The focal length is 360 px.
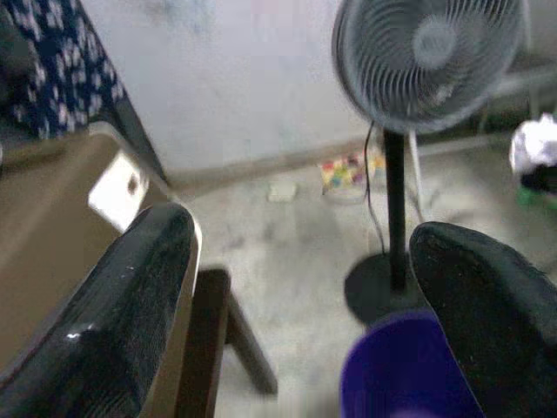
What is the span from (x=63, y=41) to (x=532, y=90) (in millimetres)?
1339

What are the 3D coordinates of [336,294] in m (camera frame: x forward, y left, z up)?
(0.983, -0.157, -0.239)

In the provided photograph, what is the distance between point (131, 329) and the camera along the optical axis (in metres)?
0.063

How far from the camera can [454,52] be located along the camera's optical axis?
492 mm

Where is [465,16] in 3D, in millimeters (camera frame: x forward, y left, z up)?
(476, -252, 260)

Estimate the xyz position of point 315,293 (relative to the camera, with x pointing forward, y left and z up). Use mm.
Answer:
(1001, -101, -238)

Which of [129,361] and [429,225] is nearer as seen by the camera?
[129,361]

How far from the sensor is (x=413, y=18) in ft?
1.544

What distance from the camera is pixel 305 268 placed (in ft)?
3.514

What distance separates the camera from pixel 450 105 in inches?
20.59

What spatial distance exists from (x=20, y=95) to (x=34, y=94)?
30mm

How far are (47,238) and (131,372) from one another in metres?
0.258

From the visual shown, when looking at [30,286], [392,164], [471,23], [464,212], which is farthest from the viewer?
[464,212]

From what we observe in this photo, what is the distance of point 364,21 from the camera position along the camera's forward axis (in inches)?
18.40

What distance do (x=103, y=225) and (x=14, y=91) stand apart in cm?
69.3

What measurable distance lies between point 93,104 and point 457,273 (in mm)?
1159

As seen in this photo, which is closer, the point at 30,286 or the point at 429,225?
the point at 429,225

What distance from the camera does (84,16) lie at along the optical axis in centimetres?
102.4

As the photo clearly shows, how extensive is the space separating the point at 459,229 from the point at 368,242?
1041mm

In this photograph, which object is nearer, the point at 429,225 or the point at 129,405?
the point at 129,405

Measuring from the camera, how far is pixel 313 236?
3.821 ft

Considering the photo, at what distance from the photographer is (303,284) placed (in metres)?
1.032

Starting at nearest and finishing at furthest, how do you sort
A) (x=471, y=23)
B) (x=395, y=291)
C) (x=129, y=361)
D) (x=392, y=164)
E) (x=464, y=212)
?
(x=129, y=361), (x=471, y=23), (x=392, y=164), (x=395, y=291), (x=464, y=212)
